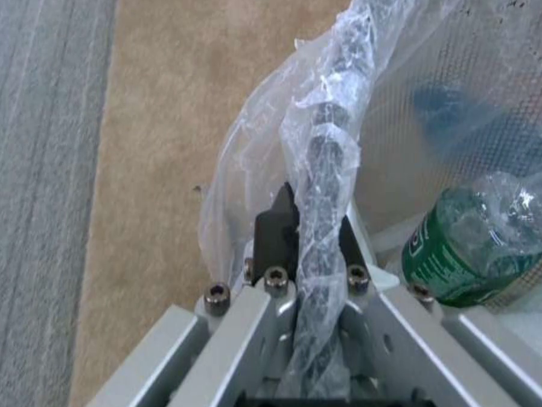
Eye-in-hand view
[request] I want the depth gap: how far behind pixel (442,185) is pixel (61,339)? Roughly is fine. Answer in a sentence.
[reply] It's 15 cm farther away.
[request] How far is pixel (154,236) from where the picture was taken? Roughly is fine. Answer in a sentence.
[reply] I'd say 42 cm.
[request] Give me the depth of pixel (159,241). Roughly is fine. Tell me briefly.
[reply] Around 42 cm.
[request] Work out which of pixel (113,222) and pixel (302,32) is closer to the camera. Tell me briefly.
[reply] Closer: pixel (113,222)
